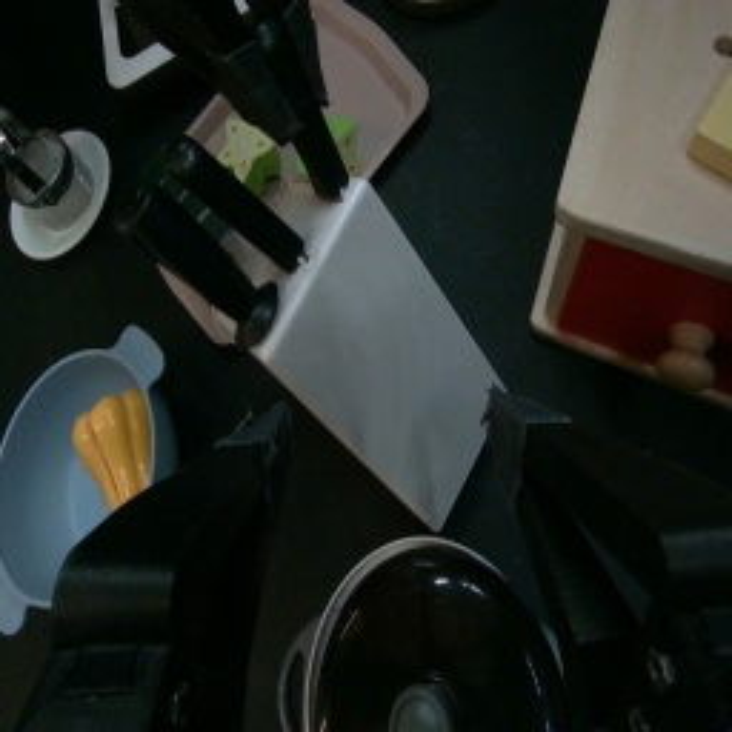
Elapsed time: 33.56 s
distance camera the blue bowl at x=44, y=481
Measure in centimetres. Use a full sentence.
Seen from the camera, the blue bowl at x=44, y=481 lies at a depth of 30.3 cm.

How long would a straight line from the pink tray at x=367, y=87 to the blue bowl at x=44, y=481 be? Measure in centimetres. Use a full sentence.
The direct distance between the pink tray at x=367, y=87 and the blue bowl at x=44, y=481 works out to 31.7 cm.

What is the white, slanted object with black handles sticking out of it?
It is a knife block.

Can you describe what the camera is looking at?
Various kitchen items and toys sit on a dark surface, seen from above between two black gripper fingers. A knife block is in the middle, with a dish on the left, a lidded pot at the bottom and a wooden box with a drawer on the right. A tray with green pieces on it lies behind the knife block.

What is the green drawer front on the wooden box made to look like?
The drawer front is red, not green.

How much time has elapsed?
The elapsed time is 33.56 s.

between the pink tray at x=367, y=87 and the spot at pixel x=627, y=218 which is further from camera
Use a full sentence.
Given the pink tray at x=367, y=87 and the spot at pixel x=627, y=218, the farther one from the lens is the pink tray at x=367, y=87.

